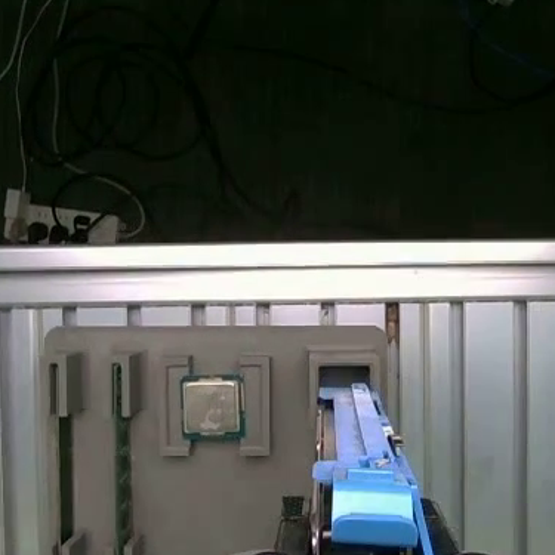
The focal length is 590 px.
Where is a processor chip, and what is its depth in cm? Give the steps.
Position in the image: (212, 406)
Endpoints: (181, 407), (244, 407)
Apparent size = 244 - 181 = 63 px
Real size ≈ 3.7 cm
Distance = focal length × real size / apparent size = 590 × 3.7 / 63 = 34.7 cm
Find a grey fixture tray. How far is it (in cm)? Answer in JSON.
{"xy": [284, 358], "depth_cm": 35.5}
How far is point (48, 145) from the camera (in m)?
1.19
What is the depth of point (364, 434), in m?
0.18
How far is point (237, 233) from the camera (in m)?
1.19
